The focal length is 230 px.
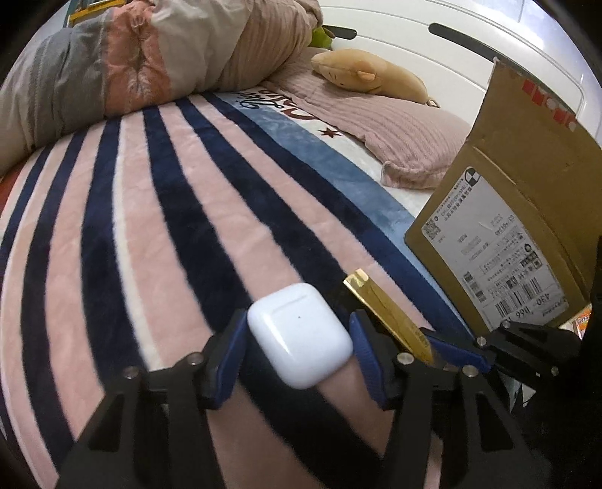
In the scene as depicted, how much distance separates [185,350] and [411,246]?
19.3 centimetres

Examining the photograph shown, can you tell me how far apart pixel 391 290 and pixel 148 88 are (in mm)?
465

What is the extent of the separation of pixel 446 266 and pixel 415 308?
4.7cm

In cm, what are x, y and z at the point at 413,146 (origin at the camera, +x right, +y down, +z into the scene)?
(15.0, -14.2, 25.4)

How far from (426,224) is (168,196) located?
0.214 m

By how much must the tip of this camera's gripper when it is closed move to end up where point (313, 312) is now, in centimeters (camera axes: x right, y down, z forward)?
(0.7, -0.5, -1.7)

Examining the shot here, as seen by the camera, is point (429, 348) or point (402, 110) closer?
point (429, 348)

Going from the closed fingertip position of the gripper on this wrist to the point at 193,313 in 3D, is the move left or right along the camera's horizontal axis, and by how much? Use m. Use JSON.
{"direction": "left", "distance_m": 0.057}

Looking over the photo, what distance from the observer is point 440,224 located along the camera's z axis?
158mm

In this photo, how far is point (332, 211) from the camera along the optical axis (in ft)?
0.648

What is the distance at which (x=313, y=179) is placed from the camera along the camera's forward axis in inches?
8.79

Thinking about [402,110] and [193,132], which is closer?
[193,132]

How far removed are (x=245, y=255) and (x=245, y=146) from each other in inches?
6.35

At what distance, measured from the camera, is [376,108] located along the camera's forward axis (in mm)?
298

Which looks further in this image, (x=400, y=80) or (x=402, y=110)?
(x=400, y=80)

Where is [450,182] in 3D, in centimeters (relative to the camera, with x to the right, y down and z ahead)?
(11.1, -5.3, 13.8)

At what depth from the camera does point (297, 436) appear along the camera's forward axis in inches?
3.34

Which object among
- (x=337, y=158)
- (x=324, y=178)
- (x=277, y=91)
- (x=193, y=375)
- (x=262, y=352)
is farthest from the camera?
(x=277, y=91)

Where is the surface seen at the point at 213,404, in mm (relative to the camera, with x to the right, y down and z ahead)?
(-29, 50, 61)

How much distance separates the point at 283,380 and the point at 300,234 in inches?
4.10

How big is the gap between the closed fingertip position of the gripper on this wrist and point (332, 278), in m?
0.036

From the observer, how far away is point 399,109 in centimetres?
28.5

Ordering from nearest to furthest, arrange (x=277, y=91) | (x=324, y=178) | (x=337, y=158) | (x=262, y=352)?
1. (x=262, y=352)
2. (x=324, y=178)
3. (x=337, y=158)
4. (x=277, y=91)

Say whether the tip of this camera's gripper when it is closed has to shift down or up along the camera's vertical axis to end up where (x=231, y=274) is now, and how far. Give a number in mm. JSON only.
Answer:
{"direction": "up", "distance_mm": 23}

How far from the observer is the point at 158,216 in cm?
14.7

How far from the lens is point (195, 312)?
4.44 inches

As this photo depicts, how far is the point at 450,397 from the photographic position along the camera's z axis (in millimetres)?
60
